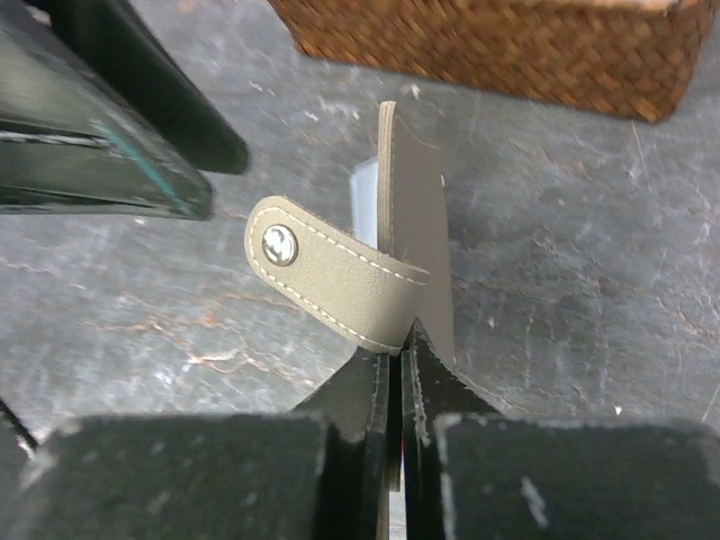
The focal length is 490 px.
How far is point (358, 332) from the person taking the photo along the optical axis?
110 millimetres

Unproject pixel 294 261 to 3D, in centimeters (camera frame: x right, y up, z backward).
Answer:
(-1.5, 0.2, -11.4)

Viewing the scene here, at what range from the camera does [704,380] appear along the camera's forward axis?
0.205 metres

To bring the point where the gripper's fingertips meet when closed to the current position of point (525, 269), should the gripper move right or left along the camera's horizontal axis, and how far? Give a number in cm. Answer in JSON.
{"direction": "right", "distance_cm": 7.6}

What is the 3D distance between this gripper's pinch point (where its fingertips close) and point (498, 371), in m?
0.115

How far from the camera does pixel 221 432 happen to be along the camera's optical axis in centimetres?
3.5

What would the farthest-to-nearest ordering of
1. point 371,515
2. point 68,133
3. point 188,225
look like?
point 188,225, point 68,133, point 371,515

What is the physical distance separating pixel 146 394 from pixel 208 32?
11.31 inches

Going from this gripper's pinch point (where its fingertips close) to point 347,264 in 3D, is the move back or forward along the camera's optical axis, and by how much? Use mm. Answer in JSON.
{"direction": "back", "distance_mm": 40}

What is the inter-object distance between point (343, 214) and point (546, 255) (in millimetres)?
125

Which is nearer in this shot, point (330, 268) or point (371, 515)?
point (371, 515)

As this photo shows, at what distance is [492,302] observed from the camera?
0.253 metres

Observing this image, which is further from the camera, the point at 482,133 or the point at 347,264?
the point at 482,133

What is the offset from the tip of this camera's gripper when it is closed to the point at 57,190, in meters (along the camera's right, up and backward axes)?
(-0.109, 0.043, -0.017)

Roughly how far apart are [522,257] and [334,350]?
117 millimetres

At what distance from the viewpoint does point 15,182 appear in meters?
0.165

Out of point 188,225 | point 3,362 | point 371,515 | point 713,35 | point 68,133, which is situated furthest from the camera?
point 3,362

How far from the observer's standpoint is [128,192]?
16.6cm

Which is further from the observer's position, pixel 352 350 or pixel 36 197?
pixel 352 350

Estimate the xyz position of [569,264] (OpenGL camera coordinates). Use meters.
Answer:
(0.109, 0.003, -0.242)

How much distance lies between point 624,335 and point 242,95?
30.6 cm

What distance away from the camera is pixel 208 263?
13.19 inches

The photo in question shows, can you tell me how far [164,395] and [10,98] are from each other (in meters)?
0.211

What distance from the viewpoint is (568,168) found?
0.258 meters

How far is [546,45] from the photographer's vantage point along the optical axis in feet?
0.754

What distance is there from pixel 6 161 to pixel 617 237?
25.4cm

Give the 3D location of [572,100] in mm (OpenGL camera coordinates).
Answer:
(117, 93, -257)
